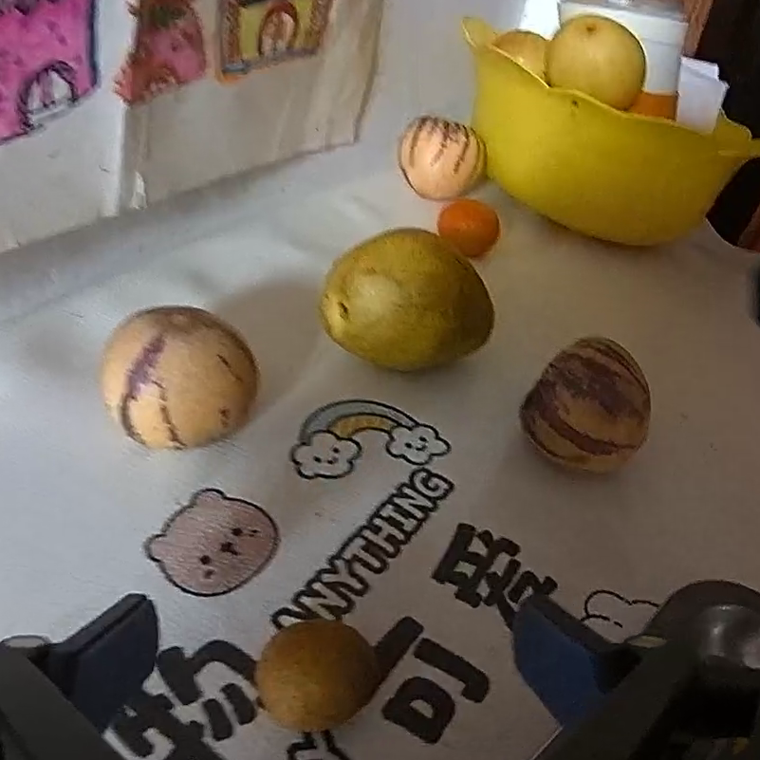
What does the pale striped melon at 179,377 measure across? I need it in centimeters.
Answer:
around 5.1 cm
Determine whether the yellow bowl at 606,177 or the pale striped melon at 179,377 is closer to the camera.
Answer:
the pale striped melon
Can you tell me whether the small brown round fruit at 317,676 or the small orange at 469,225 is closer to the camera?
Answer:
the small brown round fruit
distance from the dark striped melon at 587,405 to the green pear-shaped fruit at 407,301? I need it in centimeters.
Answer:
around 7.3 cm
